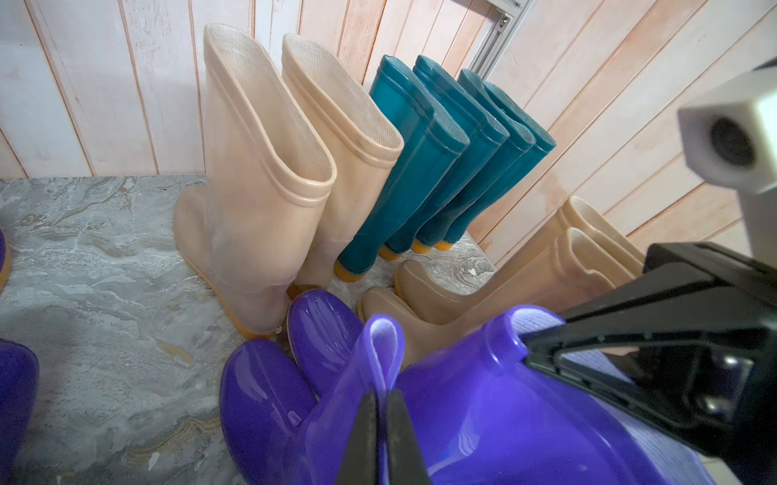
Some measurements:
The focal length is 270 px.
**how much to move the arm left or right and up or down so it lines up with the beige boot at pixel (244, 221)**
Left by 10.8 centimeters, up by 0.9 centimeters.

